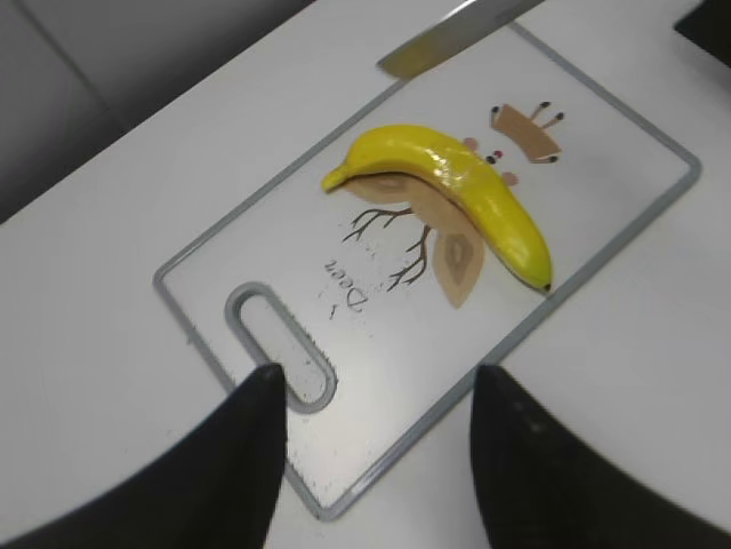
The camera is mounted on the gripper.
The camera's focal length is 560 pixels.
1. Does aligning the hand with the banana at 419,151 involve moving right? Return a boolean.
True
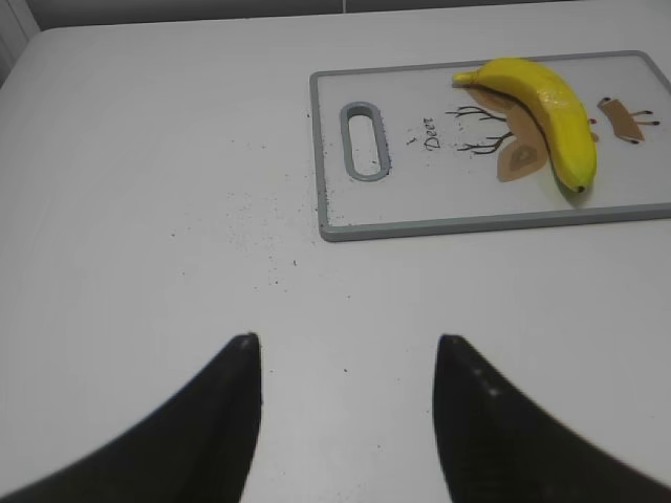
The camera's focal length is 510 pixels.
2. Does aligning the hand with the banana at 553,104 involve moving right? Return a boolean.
True
